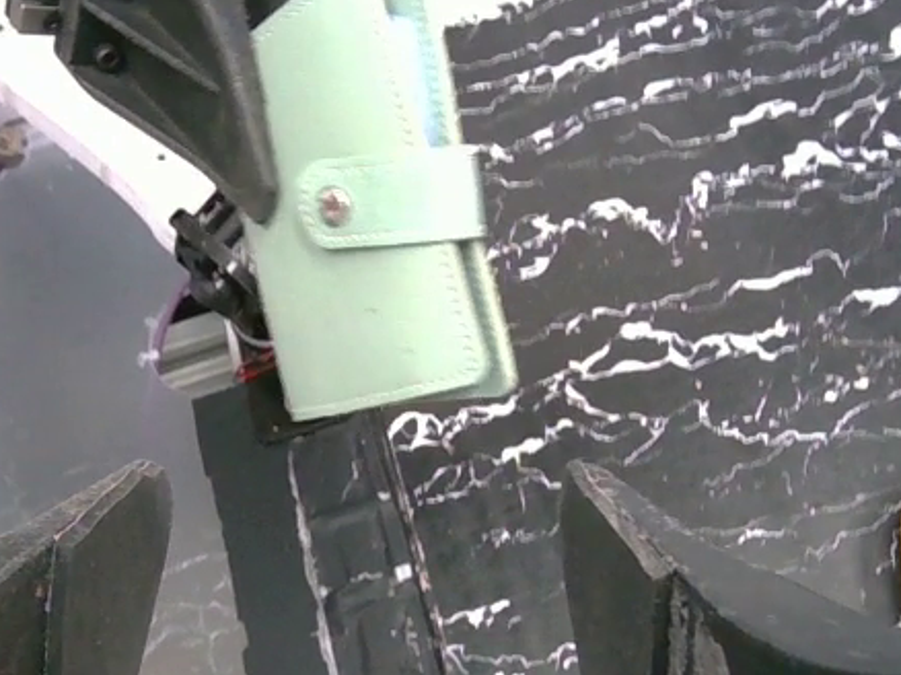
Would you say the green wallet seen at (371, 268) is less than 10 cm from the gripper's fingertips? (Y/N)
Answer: Y
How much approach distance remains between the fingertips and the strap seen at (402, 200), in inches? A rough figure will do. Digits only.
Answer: 3
